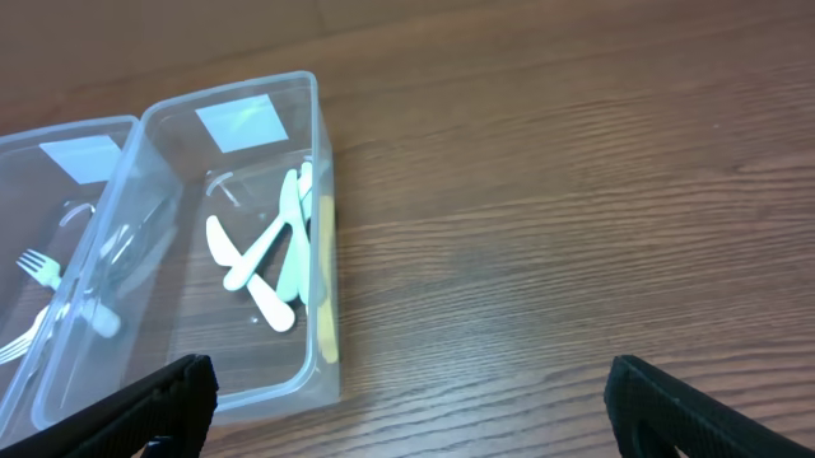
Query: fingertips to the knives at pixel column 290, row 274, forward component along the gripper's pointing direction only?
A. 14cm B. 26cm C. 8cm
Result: B.
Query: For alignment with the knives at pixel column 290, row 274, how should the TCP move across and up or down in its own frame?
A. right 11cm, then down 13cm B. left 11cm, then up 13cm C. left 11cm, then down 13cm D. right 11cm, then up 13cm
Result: C.
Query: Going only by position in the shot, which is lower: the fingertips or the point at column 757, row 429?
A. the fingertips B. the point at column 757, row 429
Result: B.
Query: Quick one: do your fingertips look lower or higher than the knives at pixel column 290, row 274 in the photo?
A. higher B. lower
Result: B.
